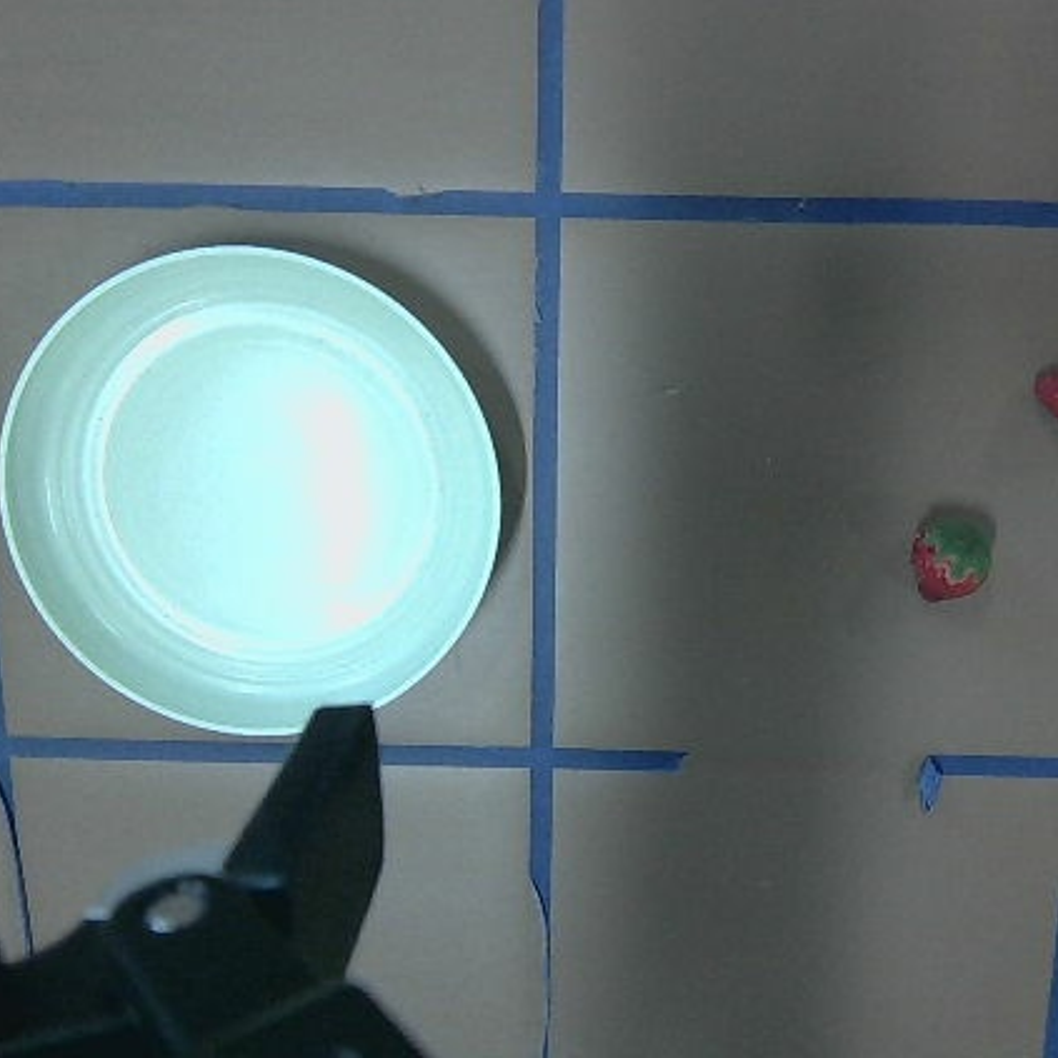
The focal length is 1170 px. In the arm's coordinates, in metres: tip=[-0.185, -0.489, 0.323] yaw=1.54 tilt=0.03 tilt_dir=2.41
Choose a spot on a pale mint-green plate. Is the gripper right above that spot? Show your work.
Pale mint-green plate: pixel (253, 483)
Spot straight below the gripper: (674, 403)
Offset right in the image ≈ -0.173 m
Offset up in the image ≈ -0.030 m
Image right, in the arm's axes = (cos(yaw), sin(yaw)) = (cos(1.54), sin(1.54)) = (0.031, 1.000)
Image up, in the arm's axes = (-sin(yaw), cos(yaw)) = (-1.000, 0.031)
Move = offset right × image right + offset up × image up = -0.173 × (0.031, 1.000) + (-0.030) × (-1.000, 0.031) = (0.025, -0.174) m
Goal = tip + move = (-0.185, -0.489) + (0.025, -0.174) = (-0.160, -0.663) m
Distance to move = √(0.025² + (-0.174)²) = 0.176 m
Lined up (within 0.02 m)? 0.176 ≥ 0.02, so no
